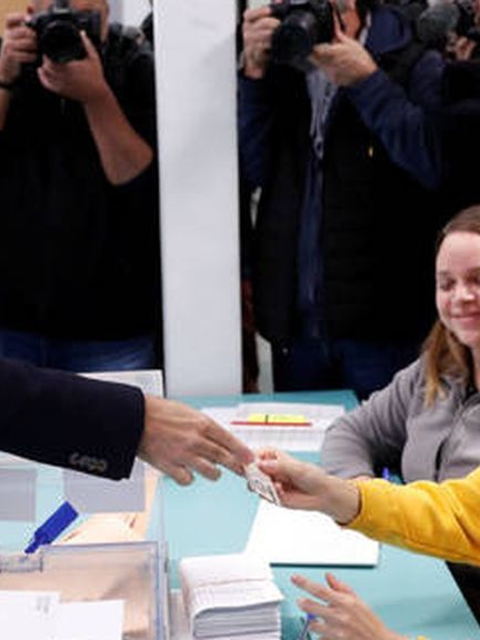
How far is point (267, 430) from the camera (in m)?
2.571
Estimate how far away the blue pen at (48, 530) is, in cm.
155.9
